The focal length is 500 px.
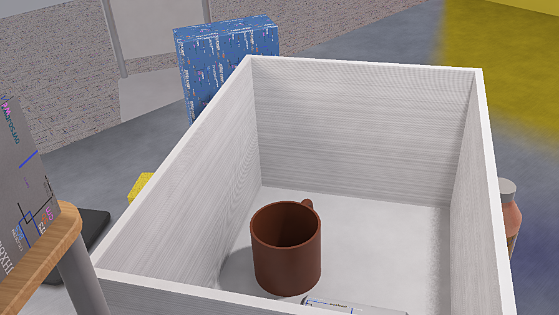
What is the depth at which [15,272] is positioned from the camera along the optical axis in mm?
234

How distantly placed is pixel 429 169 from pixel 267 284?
275 mm

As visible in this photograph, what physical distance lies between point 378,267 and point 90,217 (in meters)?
0.422

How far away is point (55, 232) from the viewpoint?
25.6 centimetres

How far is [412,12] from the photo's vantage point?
1423 mm

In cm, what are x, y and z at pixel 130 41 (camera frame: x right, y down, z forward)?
(-61.0, -47.2, 205.4)

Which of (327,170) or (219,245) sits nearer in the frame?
(219,245)

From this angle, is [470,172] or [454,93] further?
[454,93]

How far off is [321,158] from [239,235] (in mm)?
162

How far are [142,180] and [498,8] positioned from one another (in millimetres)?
1141

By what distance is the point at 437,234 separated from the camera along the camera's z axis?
686 millimetres

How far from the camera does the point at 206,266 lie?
59.7 centimetres

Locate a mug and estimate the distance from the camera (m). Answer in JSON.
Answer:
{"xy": [286, 262], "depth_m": 0.579}

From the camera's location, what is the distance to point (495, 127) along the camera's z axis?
2.973 ft

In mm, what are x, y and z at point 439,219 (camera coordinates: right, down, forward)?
(226, 88, 711)

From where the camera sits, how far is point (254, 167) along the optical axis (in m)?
0.743

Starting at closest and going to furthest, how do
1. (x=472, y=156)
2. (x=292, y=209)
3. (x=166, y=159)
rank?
(x=166, y=159)
(x=472, y=156)
(x=292, y=209)

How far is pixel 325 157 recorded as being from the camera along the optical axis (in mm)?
733
